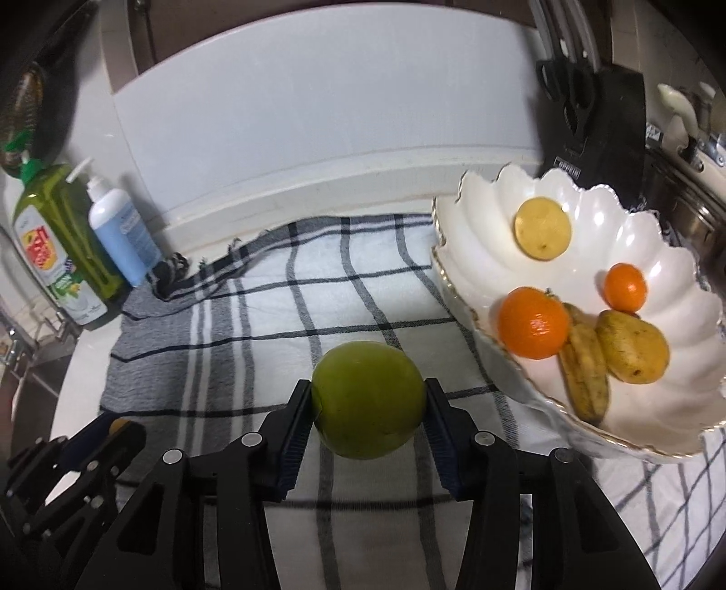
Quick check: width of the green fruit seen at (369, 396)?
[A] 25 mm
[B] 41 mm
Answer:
B
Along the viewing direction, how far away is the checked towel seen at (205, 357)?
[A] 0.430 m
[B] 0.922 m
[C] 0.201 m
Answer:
C
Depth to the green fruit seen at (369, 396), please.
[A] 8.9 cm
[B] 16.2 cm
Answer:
A
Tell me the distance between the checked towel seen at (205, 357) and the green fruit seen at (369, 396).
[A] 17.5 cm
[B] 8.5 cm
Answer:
A
